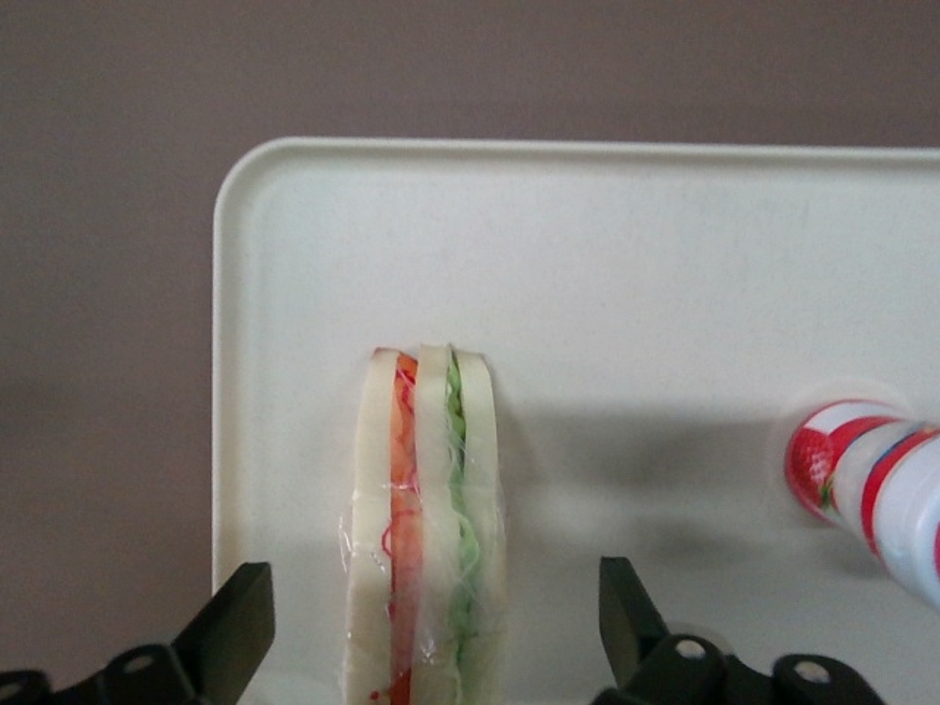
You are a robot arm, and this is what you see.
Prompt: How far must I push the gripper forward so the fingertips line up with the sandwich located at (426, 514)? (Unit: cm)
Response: 1.5 cm

